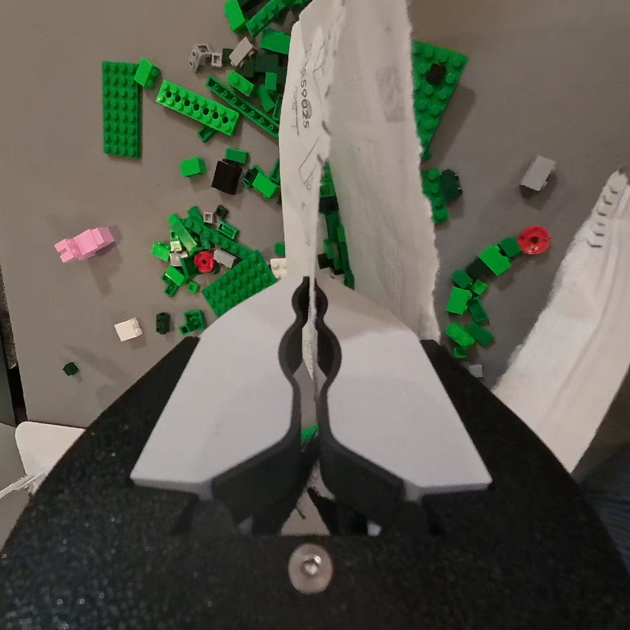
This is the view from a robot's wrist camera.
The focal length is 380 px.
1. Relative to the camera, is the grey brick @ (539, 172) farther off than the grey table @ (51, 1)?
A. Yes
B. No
B
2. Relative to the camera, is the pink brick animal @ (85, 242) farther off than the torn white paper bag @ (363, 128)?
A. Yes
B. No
A
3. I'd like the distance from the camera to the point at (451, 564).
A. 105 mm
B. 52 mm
B
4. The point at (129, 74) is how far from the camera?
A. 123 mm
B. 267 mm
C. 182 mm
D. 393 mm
B
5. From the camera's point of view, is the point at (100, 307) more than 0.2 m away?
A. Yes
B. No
A
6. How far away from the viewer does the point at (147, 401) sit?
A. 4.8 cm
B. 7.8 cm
B
